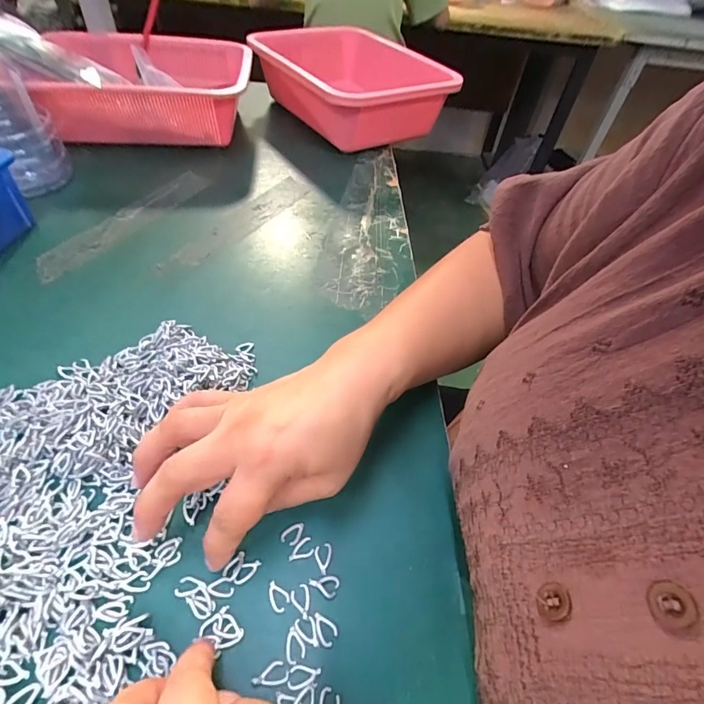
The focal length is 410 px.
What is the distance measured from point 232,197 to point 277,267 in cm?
15.2

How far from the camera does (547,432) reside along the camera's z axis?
17.5 centimetres

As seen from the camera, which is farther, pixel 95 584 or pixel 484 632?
pixel 95 584

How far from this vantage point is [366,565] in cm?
24.0

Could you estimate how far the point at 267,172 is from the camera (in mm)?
532

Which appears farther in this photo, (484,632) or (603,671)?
(484,632)

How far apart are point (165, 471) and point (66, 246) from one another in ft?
1.049

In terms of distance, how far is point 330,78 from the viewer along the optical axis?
0.734 metres

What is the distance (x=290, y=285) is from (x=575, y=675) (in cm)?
33.5

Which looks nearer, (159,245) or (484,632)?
(484,632)

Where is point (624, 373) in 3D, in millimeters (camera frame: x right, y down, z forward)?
(108, 8, 163)

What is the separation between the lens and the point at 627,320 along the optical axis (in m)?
0.168

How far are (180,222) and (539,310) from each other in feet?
1.232

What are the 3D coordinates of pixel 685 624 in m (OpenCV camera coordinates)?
(0.101, 0.083, 0.125)

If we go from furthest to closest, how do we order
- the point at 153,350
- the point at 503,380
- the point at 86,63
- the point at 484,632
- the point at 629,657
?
the point at 86,63 > the point at 153,350 > the point at 503,380 > the point at 484,632 > the point at 629,657

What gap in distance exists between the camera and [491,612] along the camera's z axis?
0.565 ft

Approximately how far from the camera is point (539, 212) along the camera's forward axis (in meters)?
0.284

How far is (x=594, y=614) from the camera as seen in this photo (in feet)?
0.462

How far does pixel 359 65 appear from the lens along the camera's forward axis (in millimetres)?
640

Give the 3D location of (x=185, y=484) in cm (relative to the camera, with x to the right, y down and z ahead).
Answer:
(-8.3, 6.6, 20.5)

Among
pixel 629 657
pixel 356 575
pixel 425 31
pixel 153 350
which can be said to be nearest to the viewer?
pixel 629 657

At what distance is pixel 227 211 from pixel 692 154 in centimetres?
42.6

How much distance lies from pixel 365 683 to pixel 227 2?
51.93 inches
